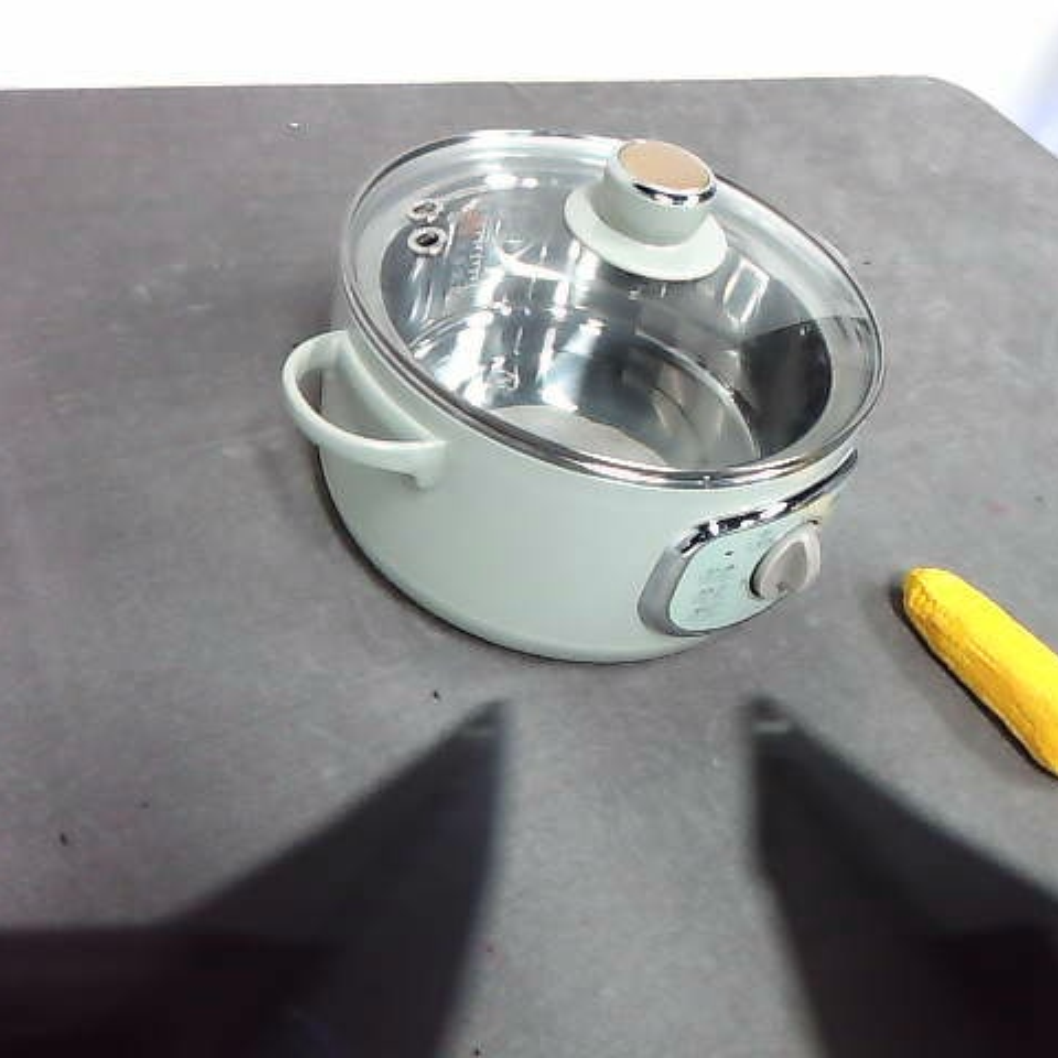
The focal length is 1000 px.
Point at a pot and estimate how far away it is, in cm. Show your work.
Position in the image: (543, 552)
Edges: (337, 288), (833, 500)
Span in the image = sqrt((833 - 337)^2 + (500 - 288)^2) = 539 px
Actual span: about 21.8 cm
Depth = focal length * actual span / span in the image = 1000 * 21.8 / 539 = 40.4 cm
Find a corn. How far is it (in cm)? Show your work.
Position in the image: (1012, 675)
Edges: (980, 702), (1042, 640)
Span in the image = sqrt((1042 - 980)^2 + (702 - 640)^2) = 88 px
Actual span: about 4.4 cm
Depth = focal length * actual span / span in the image = 1000 * 4.4 / 88 = 50.0 cm
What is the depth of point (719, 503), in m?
0.379
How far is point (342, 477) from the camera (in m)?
0.429
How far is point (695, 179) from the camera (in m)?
0.397
